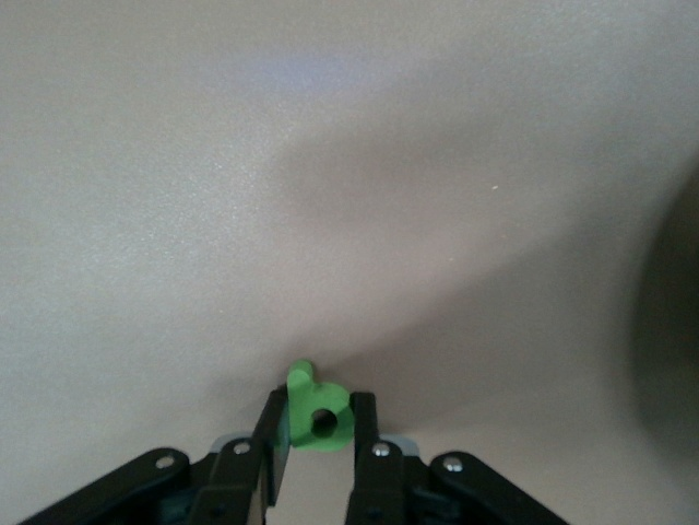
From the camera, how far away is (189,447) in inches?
6.53

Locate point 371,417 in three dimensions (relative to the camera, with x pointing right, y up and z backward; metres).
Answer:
(0.006, -0.050, -0.138)

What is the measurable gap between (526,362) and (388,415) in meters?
0.054

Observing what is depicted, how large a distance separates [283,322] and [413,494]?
0.072 m

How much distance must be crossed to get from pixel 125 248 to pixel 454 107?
0.406ft

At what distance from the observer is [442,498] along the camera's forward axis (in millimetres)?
104

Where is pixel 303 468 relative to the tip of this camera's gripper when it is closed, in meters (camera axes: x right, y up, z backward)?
(-0.008, -0.020, -0.001)

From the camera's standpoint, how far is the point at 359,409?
0.142m

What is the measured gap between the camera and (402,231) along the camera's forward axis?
5.66 inches

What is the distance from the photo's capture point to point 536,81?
13.2 centimetres

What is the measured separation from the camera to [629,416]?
0.152 m

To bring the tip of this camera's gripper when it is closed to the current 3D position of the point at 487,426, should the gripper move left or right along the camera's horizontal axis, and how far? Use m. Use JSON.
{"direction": "right", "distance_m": 0.061}

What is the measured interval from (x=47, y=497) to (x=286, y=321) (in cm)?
13.1

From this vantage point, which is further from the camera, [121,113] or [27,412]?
[27,412]

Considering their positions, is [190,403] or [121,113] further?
[190,403]

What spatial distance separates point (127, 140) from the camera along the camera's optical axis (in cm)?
14.3

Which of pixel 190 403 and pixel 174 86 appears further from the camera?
pixel 190 403

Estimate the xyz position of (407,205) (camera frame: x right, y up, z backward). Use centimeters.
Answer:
(1.9, 2.0, -14.2)

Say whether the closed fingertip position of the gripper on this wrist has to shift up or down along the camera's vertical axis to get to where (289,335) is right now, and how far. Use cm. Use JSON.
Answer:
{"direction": "up", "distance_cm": 3.4}

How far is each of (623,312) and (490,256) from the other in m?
0.050

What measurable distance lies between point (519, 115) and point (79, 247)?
159 millimetres

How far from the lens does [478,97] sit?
13.4 centimetres

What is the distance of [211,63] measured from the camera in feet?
0.448

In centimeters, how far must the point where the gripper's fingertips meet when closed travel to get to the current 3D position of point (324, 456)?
1.5

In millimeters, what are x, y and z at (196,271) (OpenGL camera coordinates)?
(-56, -3, -151)
